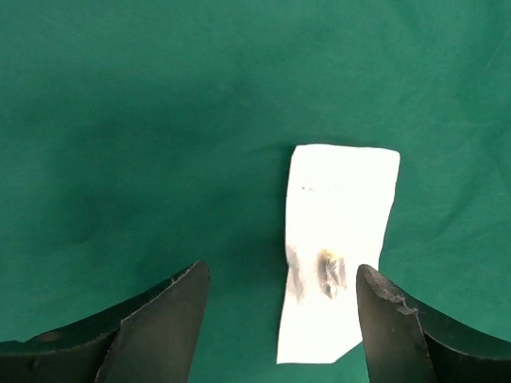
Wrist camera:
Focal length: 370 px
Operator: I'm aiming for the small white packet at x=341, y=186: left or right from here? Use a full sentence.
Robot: The side of the gripper that the small white packet at x=341, y=186 is on is the right.
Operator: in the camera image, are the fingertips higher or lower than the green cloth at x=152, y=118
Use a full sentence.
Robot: In the camera image, the fingertips appear lower than the green cloth at x=152, y=118.
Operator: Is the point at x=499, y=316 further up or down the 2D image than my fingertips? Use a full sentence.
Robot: The point at x=499, y=316 is further down in the 2D image.
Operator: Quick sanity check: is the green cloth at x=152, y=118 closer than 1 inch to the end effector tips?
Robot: no
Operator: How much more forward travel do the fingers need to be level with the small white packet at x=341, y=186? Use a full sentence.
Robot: Only counting the approach direction, the small white packet at x=341, y=186 is forward of the fingertip plane by 4.3 centimeters.
